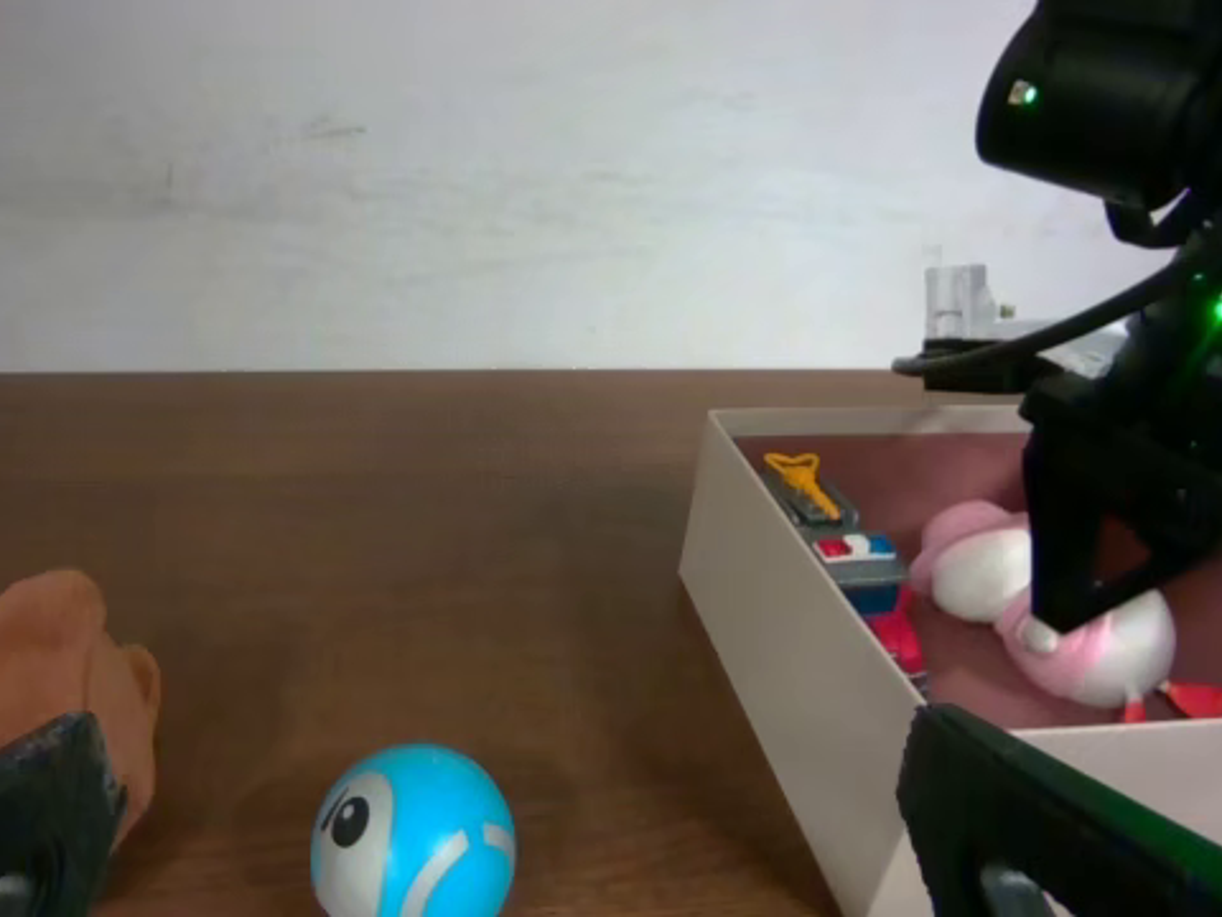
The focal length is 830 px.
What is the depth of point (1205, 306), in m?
0.248
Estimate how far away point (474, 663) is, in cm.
35.4
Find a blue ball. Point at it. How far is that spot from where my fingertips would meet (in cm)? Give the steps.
Where the fingertips would meet: pixel (509, 753), depth ≈ 9.5 cm
Blue ball: pixel (416, 824), depth ≈ 22.0 cm
Ahead = object depth − fingertip depth = 22.0 − 9.5 = 12.5 cm
Right of the fingertips ≈ -2.6 cm
Down from the fingertips ≈ 6.3 cm
Straight-line distance = √(ahead² + right² + down²) = √(12.5² + (-2.6)² + 6.3²) = 14.2 cm
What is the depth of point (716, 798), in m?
0.301
